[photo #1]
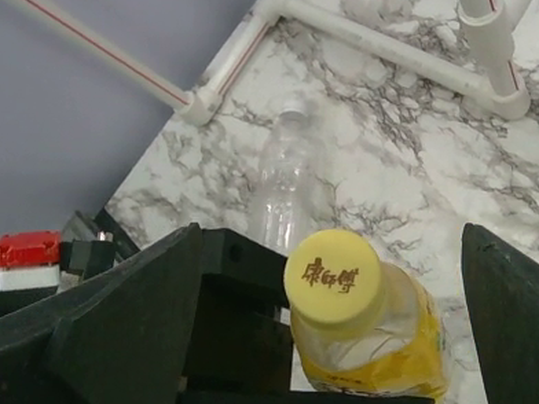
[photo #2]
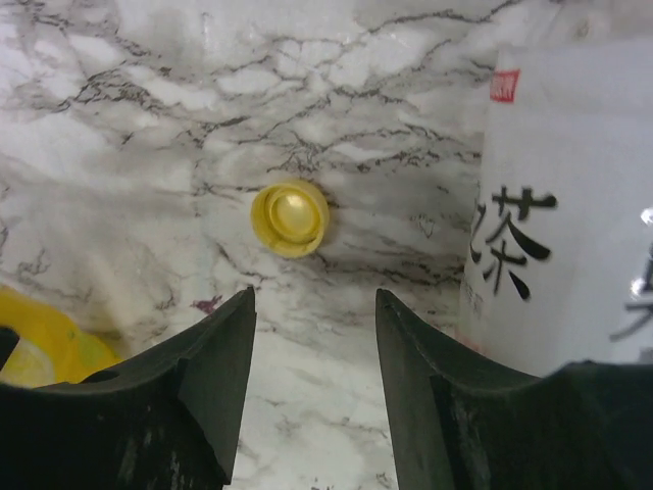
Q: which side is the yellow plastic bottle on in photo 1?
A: Right
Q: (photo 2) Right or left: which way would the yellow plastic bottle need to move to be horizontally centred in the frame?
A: Right
